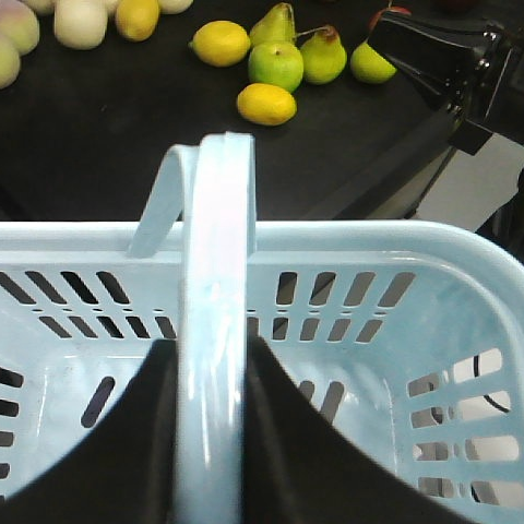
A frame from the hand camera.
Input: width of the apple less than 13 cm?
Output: Yes
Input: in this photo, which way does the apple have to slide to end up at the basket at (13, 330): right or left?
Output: left
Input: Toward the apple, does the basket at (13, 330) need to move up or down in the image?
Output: up
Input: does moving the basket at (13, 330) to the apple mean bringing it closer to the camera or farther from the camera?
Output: farther
